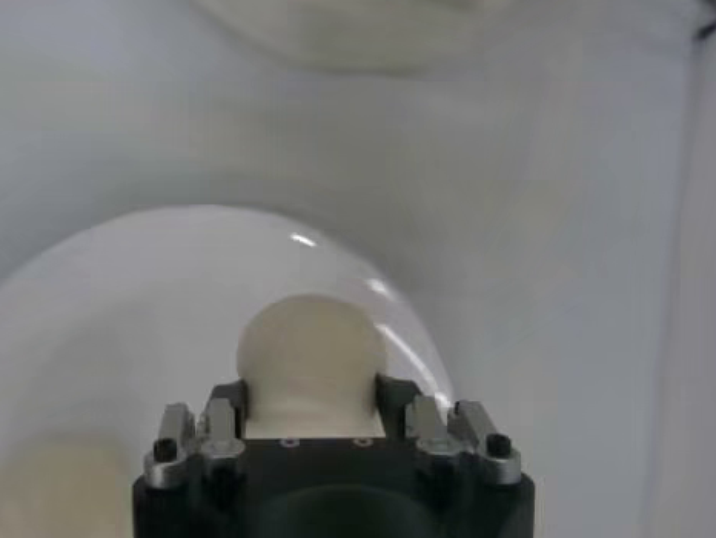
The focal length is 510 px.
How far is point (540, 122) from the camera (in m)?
0.374
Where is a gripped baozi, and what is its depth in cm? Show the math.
Position in the image: (312, 352)
Opposite edges: (237, 365), (386, 365)
Size in the image = 386 - 237 = 149 px
Real size ≈ 6.9 cm
Distance from the camera = focal length * real size / size in the image = 510 * 6.9 / 149 = 23.6 cm
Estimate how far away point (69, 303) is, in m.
0.273
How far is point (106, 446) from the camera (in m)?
0.285
